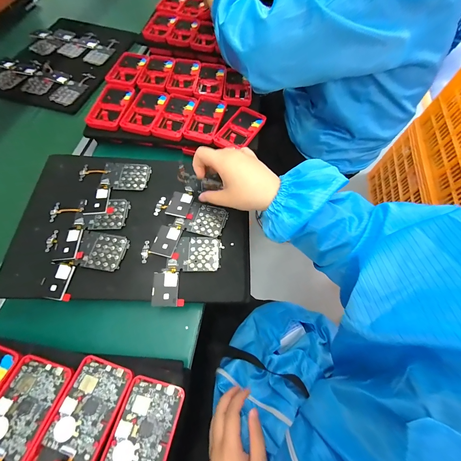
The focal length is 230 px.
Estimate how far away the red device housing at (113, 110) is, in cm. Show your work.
Opposite edges: (120, 86), (97, 129)
True span ≈ 10.2 cm
Apparent span = √((120 − 97)² + (129 − 86)²) = 49 px
Depth = focal length × true span ÷ apparent span = 230 × 10.2 ÷ 49 = 47.9 cm
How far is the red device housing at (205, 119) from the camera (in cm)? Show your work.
Opposite edges: (214, 100), (195, 142)
True span ≈ 9.5 cm
Apparent span = √((214 − 195)² + (142 − 100)²) = 46 px
Depth = focal length × true span ÷ apparent span = 230 × 9.5 ÷ 46 = 47.5 cm
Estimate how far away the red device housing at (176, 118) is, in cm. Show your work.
Opposite edges: (184, 96), (165, 139)
True span ≈ 9.9 cm
Apparent span = √((184 − 165)² + (139 − 96)²) = 47 px
Depth = focal length × true span ÷ apparent span = 230 × 9.9 ÷ 47 = 48.4 cm
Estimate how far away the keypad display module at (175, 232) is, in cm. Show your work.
Opposite edges: (149, 250), (227, 217)
True span ≈ 13.2 cm
Apparent span = √((227 − 149)² + (250 − 217)²) = 85 px
Depth = focal length × true span ÷ apparent span = 230 × 13.2 ÷ 85 = 35.7 cm
